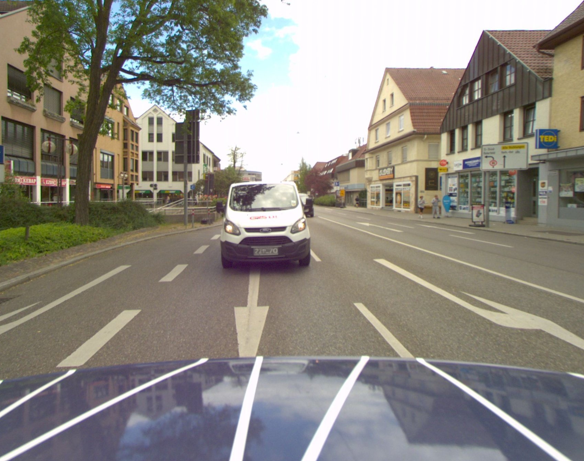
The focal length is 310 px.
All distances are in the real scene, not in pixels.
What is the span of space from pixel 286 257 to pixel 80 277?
457 centimetres

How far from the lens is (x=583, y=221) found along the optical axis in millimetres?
14746

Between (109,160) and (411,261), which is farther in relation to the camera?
(109,160)

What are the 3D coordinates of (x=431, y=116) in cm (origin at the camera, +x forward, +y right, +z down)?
(2855, 1224, -1032)

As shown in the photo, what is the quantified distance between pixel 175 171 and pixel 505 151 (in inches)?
1993

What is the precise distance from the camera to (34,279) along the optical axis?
6.06 meters

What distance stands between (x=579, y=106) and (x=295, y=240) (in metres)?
15.9

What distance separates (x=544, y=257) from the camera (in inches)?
365

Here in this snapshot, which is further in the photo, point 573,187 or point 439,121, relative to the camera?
point 439,121

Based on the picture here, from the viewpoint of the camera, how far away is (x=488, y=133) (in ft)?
65.0

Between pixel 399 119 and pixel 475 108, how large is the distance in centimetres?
1152

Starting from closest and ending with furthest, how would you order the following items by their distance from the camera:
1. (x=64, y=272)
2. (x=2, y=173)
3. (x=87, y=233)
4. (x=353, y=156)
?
(x=64, y=272) → (x=87, y=233) → (x=2, y=173) → (x=353, y=156)

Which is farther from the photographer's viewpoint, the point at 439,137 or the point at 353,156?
the point at 353,156

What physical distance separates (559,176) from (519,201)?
9.43ft

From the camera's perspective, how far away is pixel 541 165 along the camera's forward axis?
1615 centimetres

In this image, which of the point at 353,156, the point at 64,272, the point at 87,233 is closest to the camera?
the point at 64,272

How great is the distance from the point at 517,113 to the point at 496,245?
10611mm

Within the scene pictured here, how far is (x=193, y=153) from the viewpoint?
16.3 m

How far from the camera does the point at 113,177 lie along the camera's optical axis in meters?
30.4

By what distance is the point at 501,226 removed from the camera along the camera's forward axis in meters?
17.7

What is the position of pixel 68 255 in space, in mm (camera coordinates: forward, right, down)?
(7902, -6043, 669)

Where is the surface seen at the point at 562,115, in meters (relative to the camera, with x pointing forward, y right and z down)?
(15.30, 12.27, -5.37)

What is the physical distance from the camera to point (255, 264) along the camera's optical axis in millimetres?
6097
